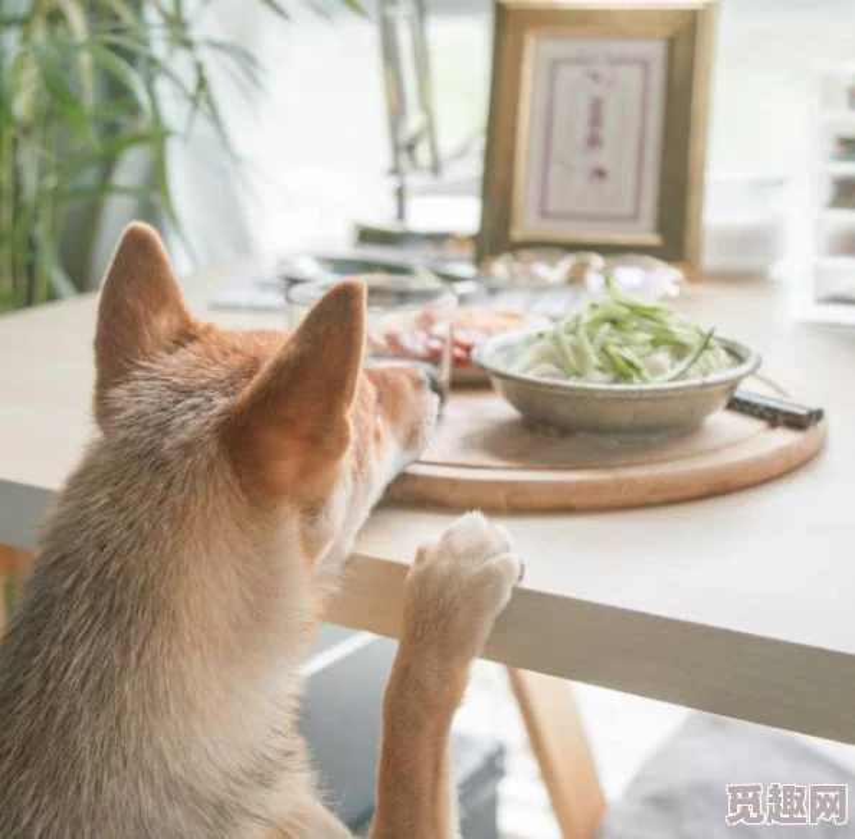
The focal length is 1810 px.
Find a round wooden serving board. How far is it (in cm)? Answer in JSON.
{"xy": [593, 464], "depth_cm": 113.8}
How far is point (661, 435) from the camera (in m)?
1.180
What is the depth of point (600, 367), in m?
1.195
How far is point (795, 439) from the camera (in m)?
1.164
